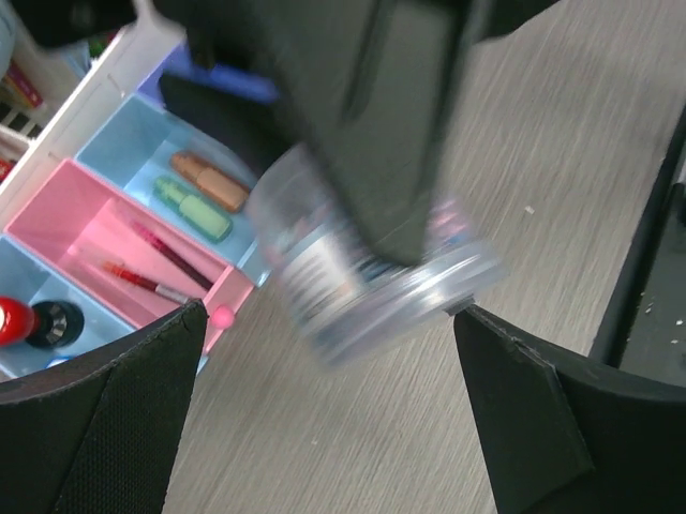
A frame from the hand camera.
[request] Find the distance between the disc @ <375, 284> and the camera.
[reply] Looks like 0.094 meters.
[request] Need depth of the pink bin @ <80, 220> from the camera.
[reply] I'd estimate 0.373 meters.
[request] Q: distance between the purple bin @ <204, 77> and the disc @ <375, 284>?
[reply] I get 0.131 meters.
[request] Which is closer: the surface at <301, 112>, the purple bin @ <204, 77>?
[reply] I'd say the surface at <301, 112>.
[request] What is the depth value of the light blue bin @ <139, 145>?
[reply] Depth: 0.382 meters.
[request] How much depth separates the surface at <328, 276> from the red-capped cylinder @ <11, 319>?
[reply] I'd say 0.193 meters.
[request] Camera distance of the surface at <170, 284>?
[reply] Its depth is about 0.371 meters.
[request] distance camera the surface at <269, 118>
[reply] Roughly 0.167 meters.
